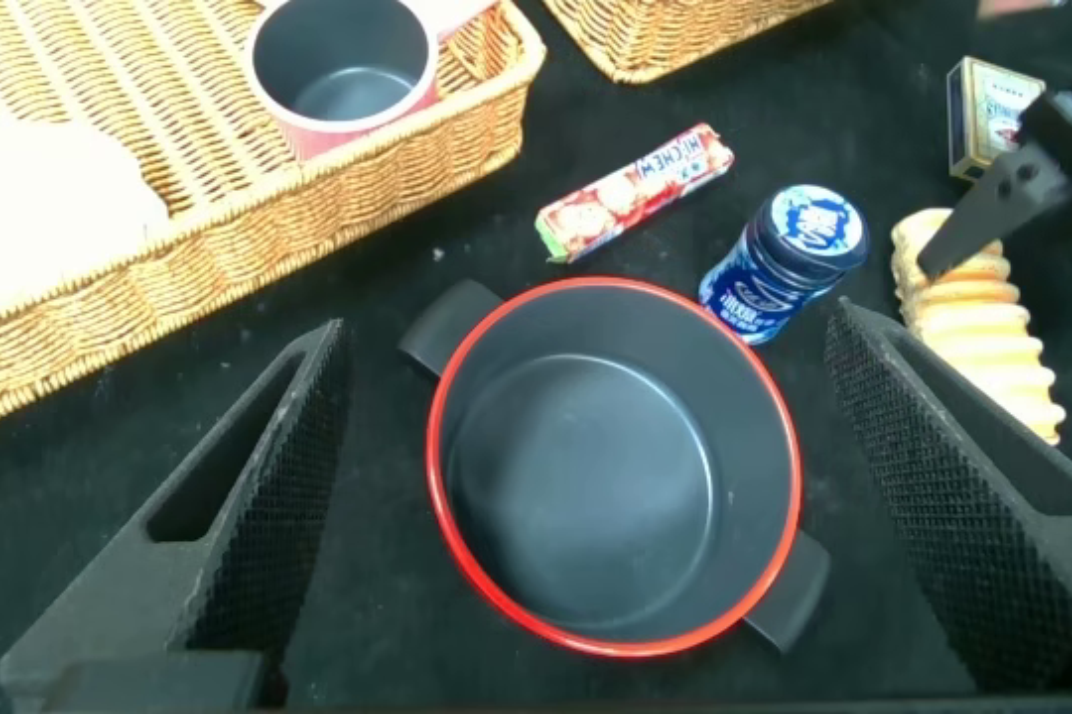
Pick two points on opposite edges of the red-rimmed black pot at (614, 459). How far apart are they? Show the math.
Real size: about 14.3 cm
Edges: (427, 474), (798, 458)
Size in pixels = sqrt((798 - 427)^2 + (474 - 458)^2) = 371 px
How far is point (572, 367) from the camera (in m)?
0.318
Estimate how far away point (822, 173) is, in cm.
40.5
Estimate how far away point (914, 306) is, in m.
0.354
